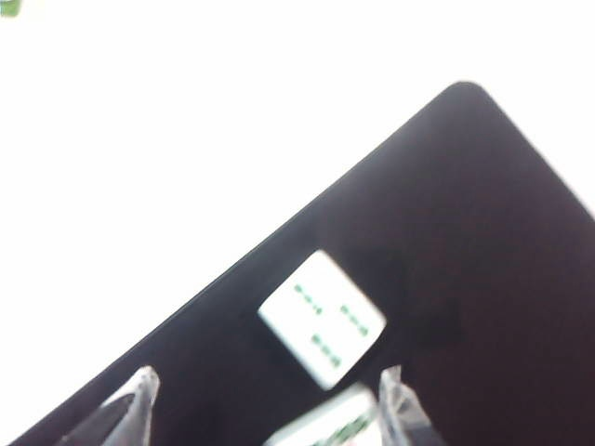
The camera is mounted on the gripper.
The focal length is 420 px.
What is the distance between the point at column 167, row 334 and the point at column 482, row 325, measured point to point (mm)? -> 150 millimeters
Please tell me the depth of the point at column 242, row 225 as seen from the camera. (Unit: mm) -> 206 millimeters
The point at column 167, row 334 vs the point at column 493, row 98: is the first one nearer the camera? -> yes
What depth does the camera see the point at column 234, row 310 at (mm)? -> 196 millimeters
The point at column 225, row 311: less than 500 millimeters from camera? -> yes
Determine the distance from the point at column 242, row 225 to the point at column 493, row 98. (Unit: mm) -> 154 millimeters
